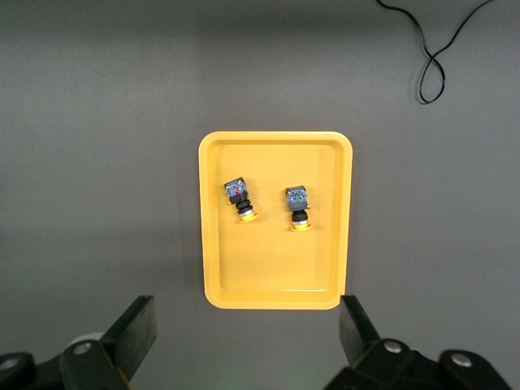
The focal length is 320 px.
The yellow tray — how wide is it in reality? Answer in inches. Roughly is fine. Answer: approx. 10 inches
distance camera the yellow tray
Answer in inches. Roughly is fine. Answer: approx. 24 inches
